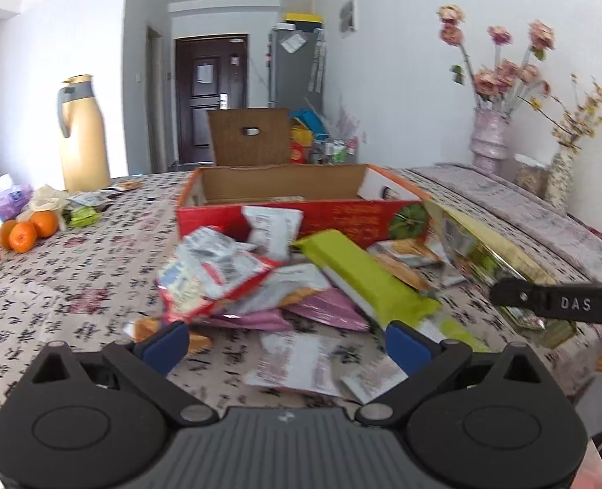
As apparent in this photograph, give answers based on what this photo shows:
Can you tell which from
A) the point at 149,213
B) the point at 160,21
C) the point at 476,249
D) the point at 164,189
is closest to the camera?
the point at 476,249

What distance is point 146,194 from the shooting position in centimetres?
60.6

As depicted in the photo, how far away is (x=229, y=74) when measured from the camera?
4197 mm

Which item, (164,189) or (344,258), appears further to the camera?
(164,189)

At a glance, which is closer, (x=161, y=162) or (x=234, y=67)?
(x=161, y=162)

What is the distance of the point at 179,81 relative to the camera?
13.360 ft

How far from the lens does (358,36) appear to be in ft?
6.26

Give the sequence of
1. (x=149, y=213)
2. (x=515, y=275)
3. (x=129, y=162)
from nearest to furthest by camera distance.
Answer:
(x=515, y=275) → (x=149, y=213) → (x=129, y=162)

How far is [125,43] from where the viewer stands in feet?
6.80

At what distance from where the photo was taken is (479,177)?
79.2 centimetres

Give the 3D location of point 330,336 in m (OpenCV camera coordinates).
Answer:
(0.025, 0.076, 0.245)

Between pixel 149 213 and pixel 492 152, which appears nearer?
pixel 149 213

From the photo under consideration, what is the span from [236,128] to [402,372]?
1.28 m

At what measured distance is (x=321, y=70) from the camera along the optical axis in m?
2.87

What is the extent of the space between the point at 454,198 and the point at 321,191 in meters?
0.33

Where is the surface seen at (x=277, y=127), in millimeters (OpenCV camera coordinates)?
(-107, -543, 1360)

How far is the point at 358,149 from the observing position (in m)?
2.21

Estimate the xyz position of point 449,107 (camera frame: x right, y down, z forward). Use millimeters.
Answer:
(646, -590, 1123)

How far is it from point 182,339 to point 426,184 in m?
0.75

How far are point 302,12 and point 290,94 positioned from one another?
133.6 centimetres

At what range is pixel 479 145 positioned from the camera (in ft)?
2.61

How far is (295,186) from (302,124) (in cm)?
250.2

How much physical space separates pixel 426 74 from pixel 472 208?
1.01 metres
